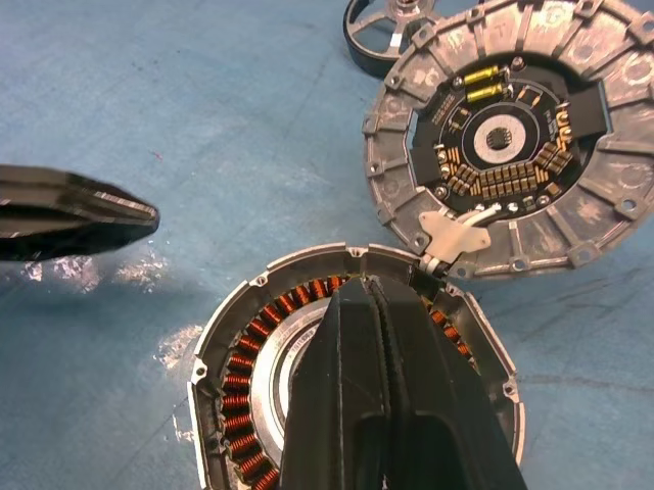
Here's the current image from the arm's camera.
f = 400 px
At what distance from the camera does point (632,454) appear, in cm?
13.5 cm, roughly.
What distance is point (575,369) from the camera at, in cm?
Its depth is about 15.1 cm.
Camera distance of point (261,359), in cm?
The camera is 12.9 cm from point (261,359).
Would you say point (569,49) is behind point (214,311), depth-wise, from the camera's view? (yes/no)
No
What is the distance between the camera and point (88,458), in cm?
Point (88,458) sits about 14.1 cm away.
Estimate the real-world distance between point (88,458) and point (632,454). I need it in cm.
They're about 18.8 cm apart.
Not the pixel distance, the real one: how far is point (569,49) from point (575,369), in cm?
Estimated: 11.3 cm.
